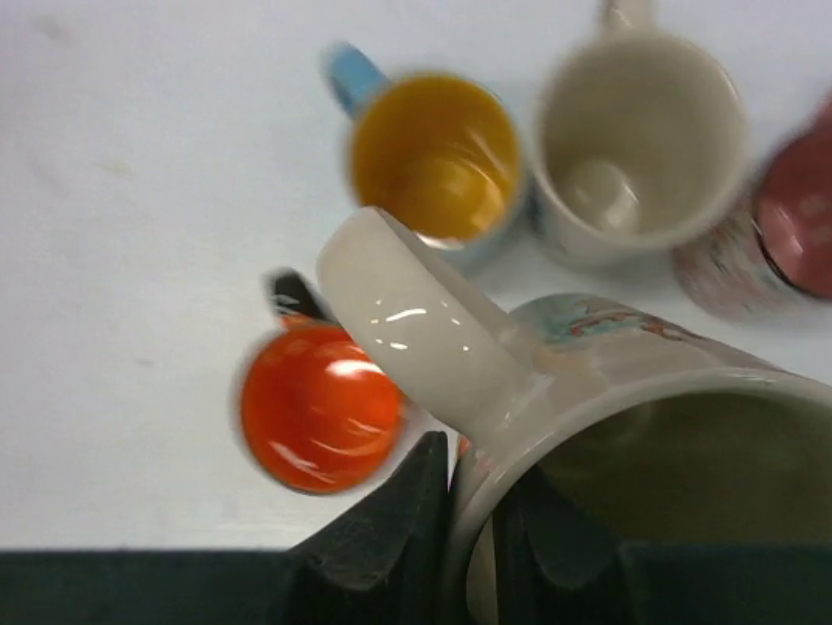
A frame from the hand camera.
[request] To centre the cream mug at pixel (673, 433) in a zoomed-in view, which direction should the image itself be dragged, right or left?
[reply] left
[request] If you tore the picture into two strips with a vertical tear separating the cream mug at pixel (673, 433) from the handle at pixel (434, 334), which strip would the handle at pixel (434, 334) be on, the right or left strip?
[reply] left
